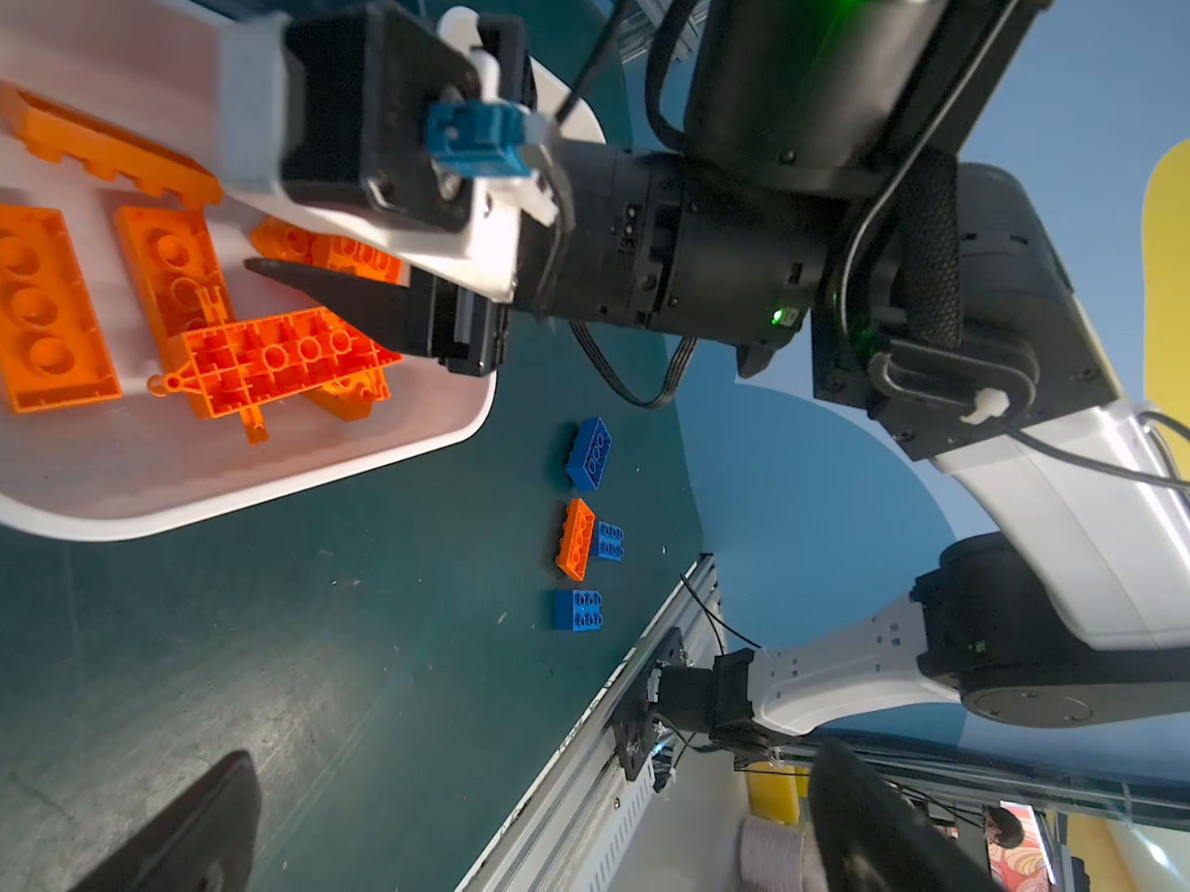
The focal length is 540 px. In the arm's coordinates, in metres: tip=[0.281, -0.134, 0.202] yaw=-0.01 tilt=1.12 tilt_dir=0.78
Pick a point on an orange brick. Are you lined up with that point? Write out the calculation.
Orange brick: at (8, 247)
Spot straight below the gripper: (91, 679)
Gap right in the picture ≈ -0.048 m
Gap up in the picture ≈ 0.135 m
Picture right, in the arm's axes = (cos(yaw), sin(yaw)) = (cos(-0.01), sin(-0.01)) = (1.000, -0.010)
Picture up, in the arm's axes = (-sin(yaw), cos(yaw)) = (0.010, 1.000)
Move = gap right × picture right + gap up × picture up = -0.048 × (1.000, -0.010) + 0.135 × (0.010, 1.000) = (-0.047, 0.135) m
Goal = tip + move = (0.281, -0.134) + (-0.047, 0.135) = (0.234, 0.001) m
Length of the move = √((-0.047)² + 0.135²) = 0.143 m
Lined up (within 0.02 m)? 0.143 ≥ 0.02, so no
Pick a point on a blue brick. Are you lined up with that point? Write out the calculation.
Blue brick: at (590, 449)
Spot straight below the gripper: (91, 679)
Gap right in the picture ≈ 0.360 m
Gap up in the picture ≈ 0.148 m
Picture right, in the arm's axes = (cos(yaw), sin(yaw)) = (cos(-0.01), sin(-0.01)) = (1.000, -0.010)
Picture up, in the arm's axes = (-sin(yaw), cos(yaw)) = (0.010, 1.000)
Move = gap right × picture right + gap up × picture up = 0.360 × (1.000, -0.010) + 0.148 × (0.010, 1.000) = (0.361, 0.144) m
Goal = tip + move = (0.281, -0.134) + (0.361, 0.144) = (0.642, 0.010) m
Length of the move = √(0.361² + 0.144²) = 0.389 m
Lined up (within 0.02 m)? 0.389 ≥ 0.02, so no
